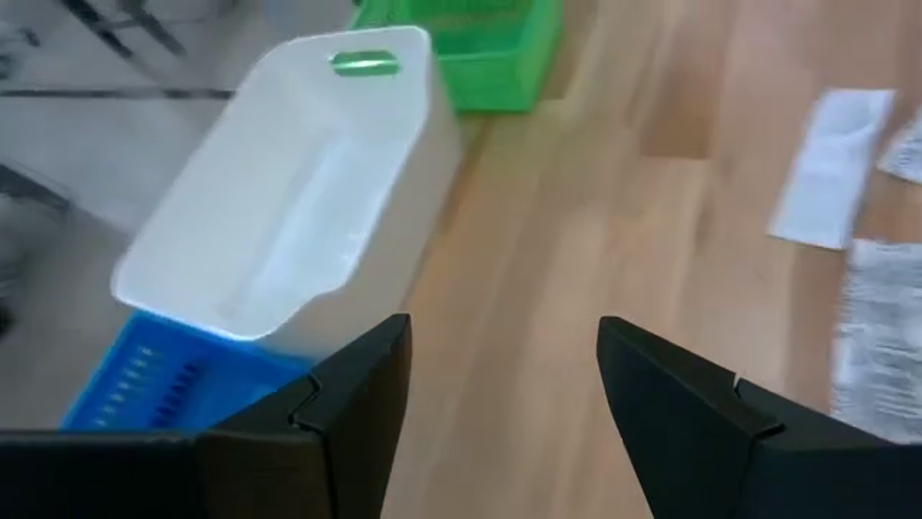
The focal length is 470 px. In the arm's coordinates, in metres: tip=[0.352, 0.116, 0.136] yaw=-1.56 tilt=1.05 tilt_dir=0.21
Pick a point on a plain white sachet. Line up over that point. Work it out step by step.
Plain white sachet: pixel (821, 201)
Spot straight below the gripper: (582, 475)
Error right in the image ≈ 0.132 m
Error up in the image ≈ 0.107 m
Image right, in the arm's axes = (cos(yaw), sin(yaw)) = (cos(-1.56), sin(-1.56)) = (0.011, -1.000)
Image up, in the arm's axes = (-sin(yaw), cos(yaw)) = (1.000, 0.011)
Move = error right × image right + error up × image up = 0.132 × (0.011, -1.000) + 0.107 × (1.000, 0.011) = (0.108, -0.131) m
Target = tip + move = (0.352, 0.116) + (0.108, -0.131) = (0.460, -0.015) m
Length of the move = √(0.108² + (-0.131)²) = 0.170 m
Lined up before moving (within 0.02 m)? 0.170 ≥ 0.02, so no
